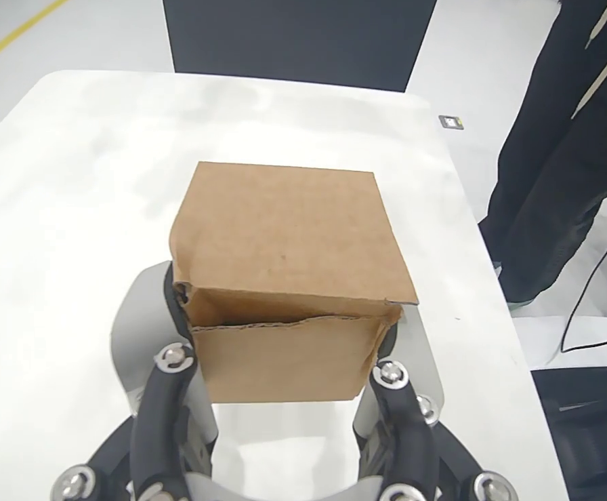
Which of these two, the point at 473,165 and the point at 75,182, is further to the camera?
the point at 473,165

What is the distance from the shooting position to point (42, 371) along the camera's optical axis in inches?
8.53

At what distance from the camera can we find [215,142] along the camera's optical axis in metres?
0.41

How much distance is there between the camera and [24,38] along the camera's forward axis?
209.4 centimetres

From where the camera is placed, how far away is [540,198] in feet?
2.55

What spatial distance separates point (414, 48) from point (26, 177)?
1038 mm

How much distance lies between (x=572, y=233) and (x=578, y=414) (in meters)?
0.40

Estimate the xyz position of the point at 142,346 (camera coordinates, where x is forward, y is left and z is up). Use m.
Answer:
(0.085, 0.045, -0.026)

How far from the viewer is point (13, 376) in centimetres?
21.2

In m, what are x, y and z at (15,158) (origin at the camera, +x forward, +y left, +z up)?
(0.363, 0.339, 0.111)

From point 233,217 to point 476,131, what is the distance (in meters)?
2.12

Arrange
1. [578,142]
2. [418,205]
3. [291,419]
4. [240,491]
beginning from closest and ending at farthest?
1. [240,491]
2. [291,419]
3. [418,205]
4. [578,142]

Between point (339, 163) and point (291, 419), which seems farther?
point (339, 163)

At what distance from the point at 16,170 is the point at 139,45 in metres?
2.29

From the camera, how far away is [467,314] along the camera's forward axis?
0.957 feet

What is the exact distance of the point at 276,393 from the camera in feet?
0.45

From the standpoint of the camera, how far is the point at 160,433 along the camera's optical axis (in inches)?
2.55

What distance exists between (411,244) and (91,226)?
0.32 m

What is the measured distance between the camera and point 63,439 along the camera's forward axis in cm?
18.9

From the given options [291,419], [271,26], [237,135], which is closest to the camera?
[291,419]

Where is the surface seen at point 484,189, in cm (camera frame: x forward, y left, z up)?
(156.0, -82.6, 27.7)

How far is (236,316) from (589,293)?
1662mm

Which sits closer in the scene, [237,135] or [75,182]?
[75,182]
